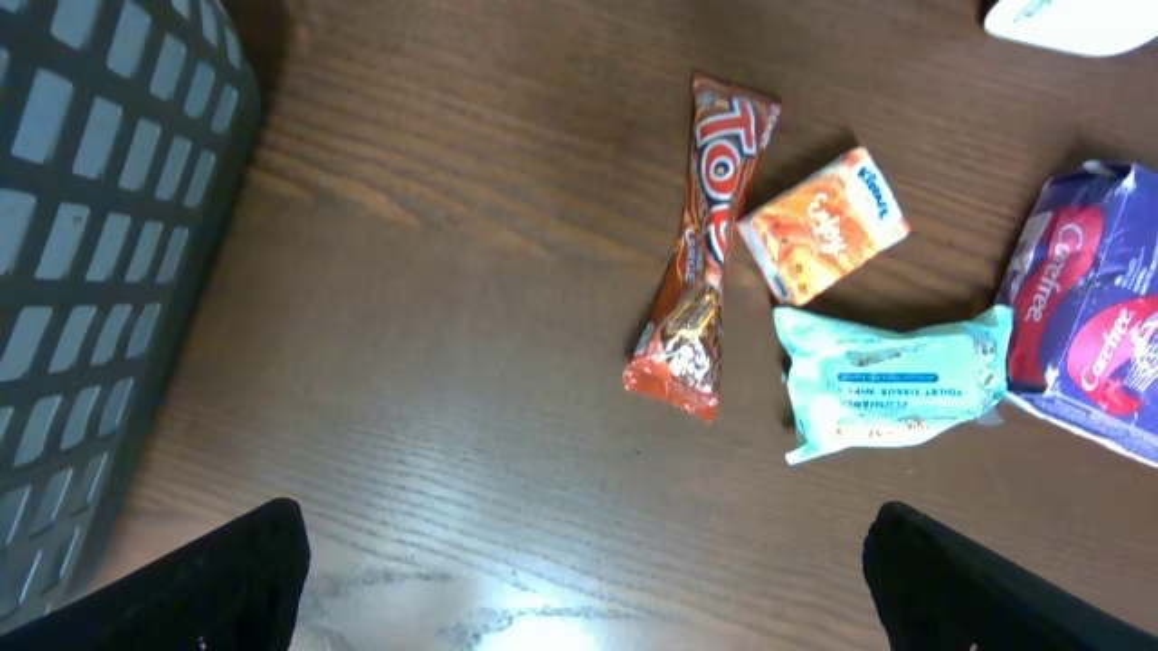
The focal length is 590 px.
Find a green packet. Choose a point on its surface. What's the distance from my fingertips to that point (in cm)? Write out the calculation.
Where the fingertips would meet: pixel (578, 534), depth ≈ 9.5 cm
Green packet: pixel (887, 386), depth ≈ 28.7 cm
Ahead = object depth − fingertip depth = 28.7 − 9.5 = 19.2 cm
Right of the fingertips ≈ 15.0 cm
Down from the fingertips ≈ -0.5 cm
Total distance = √(ahead² + right² + down²) = √(19.2² + 15.0² + (-0.5)²) = 24.4 cm
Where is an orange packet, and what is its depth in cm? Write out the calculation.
Position in the image: (818, 232)
Edge pixels: (760, 269), (889, 188)
Span in the image = √((889 − 760)² + (269 − 188)²) = 152 px
Real span ≈ 7.7 cm
Depth = focal length × real span / span in the image = 590 × 7.7 / 152 = 29.9 cm
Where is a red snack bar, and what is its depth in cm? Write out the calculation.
Position in the image: (673, 367)
Edge pixels: (667, 401), (742, 88)
Span in the image = √((742 − 667)² + (401 − 88)²) = 322 px
Real span ≈ 16.9 cm
Depth = focal length × real span / span in the image = 590 × 16.9 / 322 = 31.0 cm
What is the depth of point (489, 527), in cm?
32.2
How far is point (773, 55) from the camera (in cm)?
32.5
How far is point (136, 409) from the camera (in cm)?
29.2
